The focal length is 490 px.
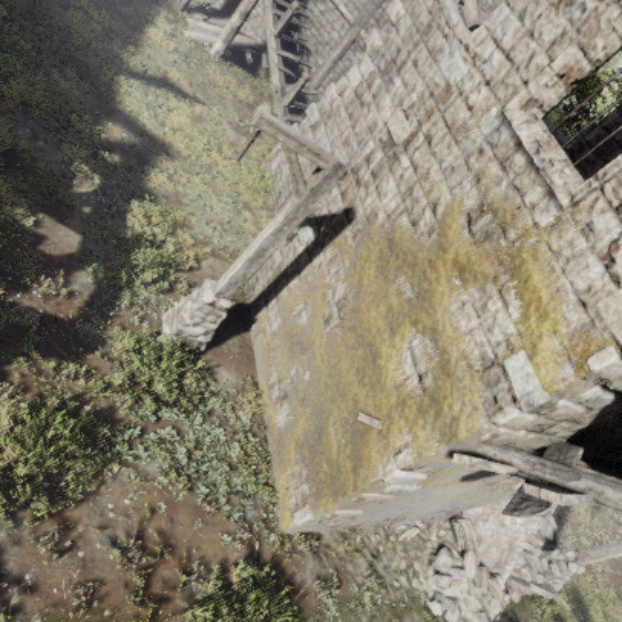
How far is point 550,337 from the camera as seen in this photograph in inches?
224

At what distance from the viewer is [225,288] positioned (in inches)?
365

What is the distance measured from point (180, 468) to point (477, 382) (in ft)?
17.3

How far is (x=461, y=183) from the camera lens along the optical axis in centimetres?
749

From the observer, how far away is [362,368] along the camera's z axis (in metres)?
8.16

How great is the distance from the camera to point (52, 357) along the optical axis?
29.1ft

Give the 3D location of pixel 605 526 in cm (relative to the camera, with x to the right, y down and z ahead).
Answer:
(957, 698, 1472)

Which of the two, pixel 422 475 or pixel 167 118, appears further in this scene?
pixel 167 118

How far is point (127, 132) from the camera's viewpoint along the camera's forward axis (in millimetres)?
13797

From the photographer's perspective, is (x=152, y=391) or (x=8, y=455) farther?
(x=152, y=391)

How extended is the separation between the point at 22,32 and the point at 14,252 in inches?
290

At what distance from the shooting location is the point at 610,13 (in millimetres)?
6172

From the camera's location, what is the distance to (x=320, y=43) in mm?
19429

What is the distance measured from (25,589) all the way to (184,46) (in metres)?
17.8

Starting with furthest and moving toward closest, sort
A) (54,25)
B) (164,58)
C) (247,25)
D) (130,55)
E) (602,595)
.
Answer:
(247,25)
(164,58)
(130,55)
(54,25)
(602,595)

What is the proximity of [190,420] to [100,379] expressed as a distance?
175 centimetres

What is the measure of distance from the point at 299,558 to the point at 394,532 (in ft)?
8.36

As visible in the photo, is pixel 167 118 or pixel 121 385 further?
pixel 167 118

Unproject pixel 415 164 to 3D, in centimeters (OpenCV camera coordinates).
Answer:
(183, -248, 844)

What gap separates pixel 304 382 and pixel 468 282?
385 cm

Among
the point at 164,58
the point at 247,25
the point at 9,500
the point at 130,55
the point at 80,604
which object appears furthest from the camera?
the point at 247,25

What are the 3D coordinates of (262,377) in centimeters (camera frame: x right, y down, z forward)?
(-99, 146, 1055)

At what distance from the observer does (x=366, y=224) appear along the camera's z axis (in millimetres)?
9072
